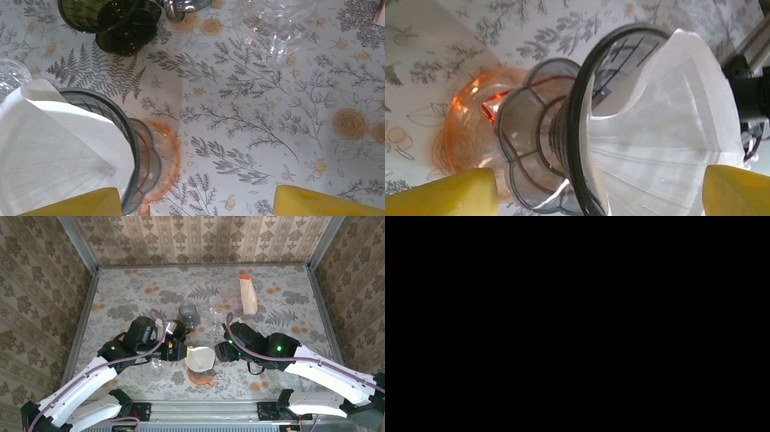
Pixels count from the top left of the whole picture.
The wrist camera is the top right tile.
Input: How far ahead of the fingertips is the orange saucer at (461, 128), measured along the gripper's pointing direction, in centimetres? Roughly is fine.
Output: Approx. 14 cm.
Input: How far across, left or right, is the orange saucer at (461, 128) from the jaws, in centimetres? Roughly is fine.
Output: Best guess: 10 cm left.
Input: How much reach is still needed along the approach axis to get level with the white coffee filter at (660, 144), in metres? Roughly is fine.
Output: Estimated 0.08 m.
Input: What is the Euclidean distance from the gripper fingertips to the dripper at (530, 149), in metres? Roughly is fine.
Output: Around 0.10 m to the dripper at (530, 149).
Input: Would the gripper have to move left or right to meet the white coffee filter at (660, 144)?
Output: The answer is right.
